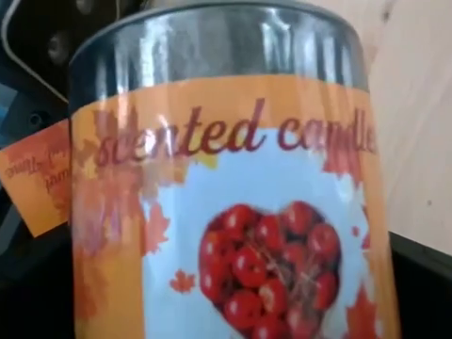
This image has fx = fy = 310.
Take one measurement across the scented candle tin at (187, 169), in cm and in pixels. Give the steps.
True span ≈ 7.2 cm
Opposite edges: (72, 169), (379, 169)
Span in the image = 379 - 72 = 307 px
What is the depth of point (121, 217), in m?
0.061
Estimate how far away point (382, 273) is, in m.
0.064
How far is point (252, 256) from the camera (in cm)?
5.6
